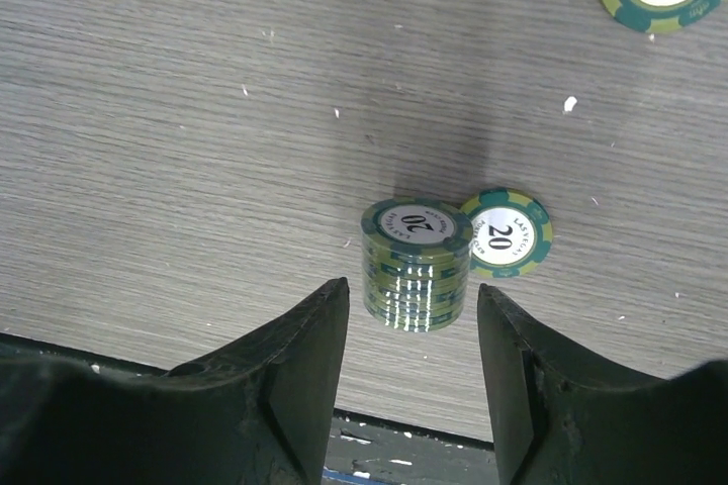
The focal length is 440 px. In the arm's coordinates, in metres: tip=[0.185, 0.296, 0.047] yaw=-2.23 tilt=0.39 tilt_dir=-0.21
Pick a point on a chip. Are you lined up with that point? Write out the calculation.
Chip: pixel (513, 229)
Spot straight below the gripper: (410, 293)
Gap right in the image ≈ 0.034 m
Gap up in the image ≈ 0.010 m
Image right, in the arm's axes = (cos(yaw), sin(yaw)) = (cos(-2.23), sin(-2.23)) = (-0.612, -0.790)
Image up, in the arm's axes = (-sin(yaw), cos(yaw)) = (0.790, -0.612)
Move = gap right × image right + gap up × image up = 0.034 × (-0.612, -0.790) + 0.010 × (0.790, -0.612) = (-0.013, -0.033) m
Goal = tip + move = (0.185, 0.296) + (-0.013, -0.033) = (0.172, 0.263) m
Distance to move = √((-0.013)² + (-0.033)²) = 0.035 m
Lined up (within 0.02 m)? 0.035 ≥ 0.02, so no
